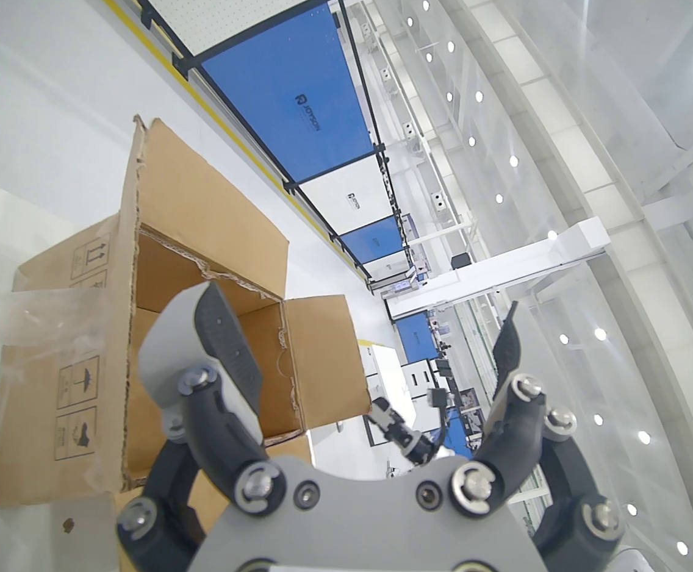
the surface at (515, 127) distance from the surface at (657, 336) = 4.54 m.
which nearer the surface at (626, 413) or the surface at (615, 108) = The surface at (615, 108).
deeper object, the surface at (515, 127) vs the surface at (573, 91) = The surface at (515, 127).
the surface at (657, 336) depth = 4.00 m.
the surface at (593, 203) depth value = 4.51 m.
